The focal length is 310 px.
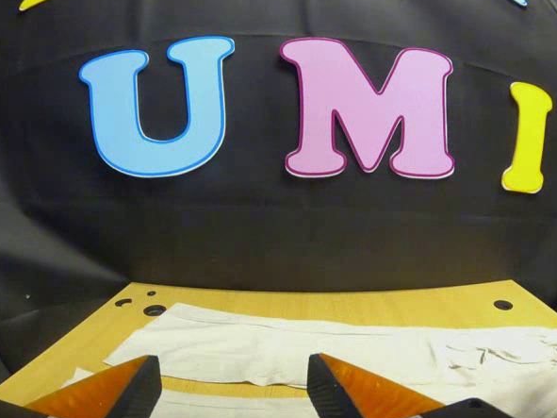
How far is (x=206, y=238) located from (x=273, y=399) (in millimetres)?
408

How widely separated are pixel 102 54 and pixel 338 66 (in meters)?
0.491

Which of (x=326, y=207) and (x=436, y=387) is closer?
(x=436, y=387)

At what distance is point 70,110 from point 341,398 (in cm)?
73.3

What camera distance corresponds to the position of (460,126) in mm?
522

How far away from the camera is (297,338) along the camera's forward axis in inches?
20.81

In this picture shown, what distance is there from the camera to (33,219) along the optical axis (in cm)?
61.3

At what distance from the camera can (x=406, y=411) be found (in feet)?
0.274

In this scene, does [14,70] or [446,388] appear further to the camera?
[14,70]

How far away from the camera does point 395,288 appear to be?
0.690 m

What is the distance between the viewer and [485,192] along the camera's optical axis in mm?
569

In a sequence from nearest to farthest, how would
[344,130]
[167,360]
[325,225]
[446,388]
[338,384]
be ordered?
1. [338,384]
2. [446,388]
3. [167,360]
4. [344,130]
5. [325,225]

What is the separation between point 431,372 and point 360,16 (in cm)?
74.2

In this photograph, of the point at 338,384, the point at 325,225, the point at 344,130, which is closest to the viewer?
the point at 338,384

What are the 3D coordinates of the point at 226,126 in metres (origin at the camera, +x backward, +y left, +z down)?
(-0.549, 0.094, -0.178)

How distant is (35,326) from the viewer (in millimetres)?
592

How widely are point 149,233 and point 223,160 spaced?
10.54 inches

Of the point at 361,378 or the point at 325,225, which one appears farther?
the point at 325,225

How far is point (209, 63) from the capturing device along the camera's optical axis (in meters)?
0.508

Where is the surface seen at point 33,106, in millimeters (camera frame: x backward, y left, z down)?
(-516, 579, -304)

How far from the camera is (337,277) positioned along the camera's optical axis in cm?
68.2

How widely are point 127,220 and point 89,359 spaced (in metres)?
0.361

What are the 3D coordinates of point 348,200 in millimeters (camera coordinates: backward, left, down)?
(-599, -141, -20)
